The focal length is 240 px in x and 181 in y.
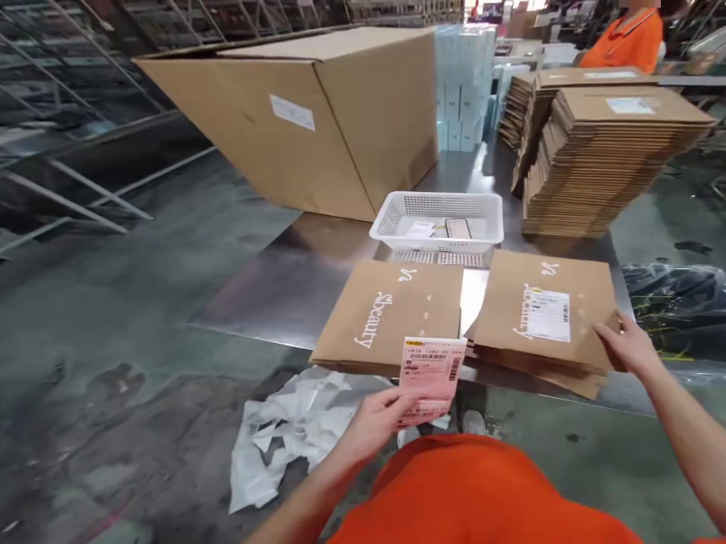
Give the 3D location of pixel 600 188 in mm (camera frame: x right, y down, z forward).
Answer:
(601, -293, 478)

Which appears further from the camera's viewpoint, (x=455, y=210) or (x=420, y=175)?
(x=420, y=175)

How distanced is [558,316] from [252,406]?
5.066 ft

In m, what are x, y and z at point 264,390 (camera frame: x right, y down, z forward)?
(-0.475, 0.804, 1.424)

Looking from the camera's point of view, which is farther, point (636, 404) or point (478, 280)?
point (478, 280)

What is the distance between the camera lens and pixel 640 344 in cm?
26.8

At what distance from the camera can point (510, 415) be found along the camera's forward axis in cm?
96.0

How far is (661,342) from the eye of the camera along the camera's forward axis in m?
0.644

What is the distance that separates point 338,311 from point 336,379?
36.48 inches

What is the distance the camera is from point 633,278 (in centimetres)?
59.5

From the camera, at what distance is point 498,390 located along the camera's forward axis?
40.16 inches

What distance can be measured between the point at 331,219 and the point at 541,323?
924 mm

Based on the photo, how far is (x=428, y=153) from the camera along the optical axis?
1063 mm

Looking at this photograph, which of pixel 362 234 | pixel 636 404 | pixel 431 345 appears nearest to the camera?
pixel 431 345

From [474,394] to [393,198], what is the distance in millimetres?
1213

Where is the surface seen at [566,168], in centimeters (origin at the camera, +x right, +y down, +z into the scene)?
(48.6, -34.3, 47.7)

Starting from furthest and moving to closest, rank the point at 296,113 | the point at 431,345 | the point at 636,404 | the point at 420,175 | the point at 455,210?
1. the point at 420,175
2. the point at 455,210
3. the point at 296,113
4. the point at 636,404
5. the point at 431,345

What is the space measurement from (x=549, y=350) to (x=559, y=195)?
55.6cm

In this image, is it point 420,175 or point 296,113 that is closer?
point 296,113

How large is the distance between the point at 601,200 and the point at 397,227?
2.138 ft

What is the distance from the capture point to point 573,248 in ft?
2.098

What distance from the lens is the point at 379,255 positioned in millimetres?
852

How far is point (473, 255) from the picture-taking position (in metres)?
0.725
